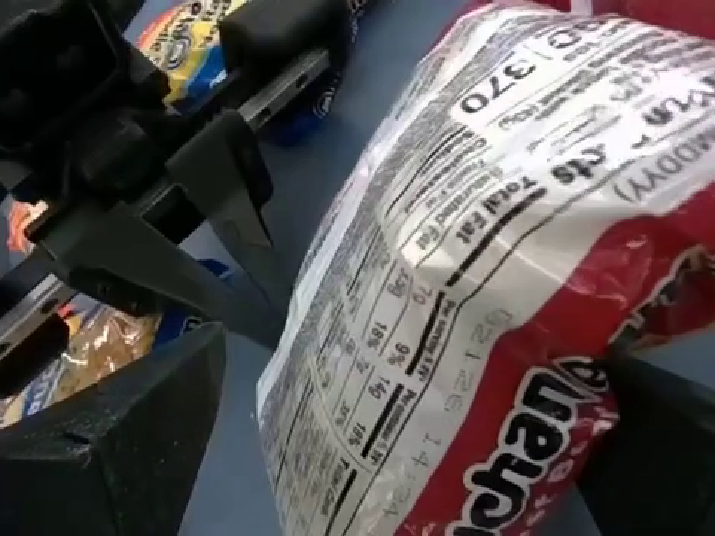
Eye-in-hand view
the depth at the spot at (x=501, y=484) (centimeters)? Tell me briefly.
7.8 centimetres, roughly.
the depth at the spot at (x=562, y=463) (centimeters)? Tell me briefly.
7.6 centimetres, roughly.
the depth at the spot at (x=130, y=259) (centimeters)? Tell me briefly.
16.5 centimetres, roughly.
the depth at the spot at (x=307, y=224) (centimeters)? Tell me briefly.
22.6 centimetres, roughly.
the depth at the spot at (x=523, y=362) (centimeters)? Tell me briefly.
7.1 centimetres, roughly.
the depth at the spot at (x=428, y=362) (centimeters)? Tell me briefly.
7.7 centimetres, roughly.
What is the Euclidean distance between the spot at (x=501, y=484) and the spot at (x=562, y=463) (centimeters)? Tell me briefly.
About 1.0 centimetres, straight-line.
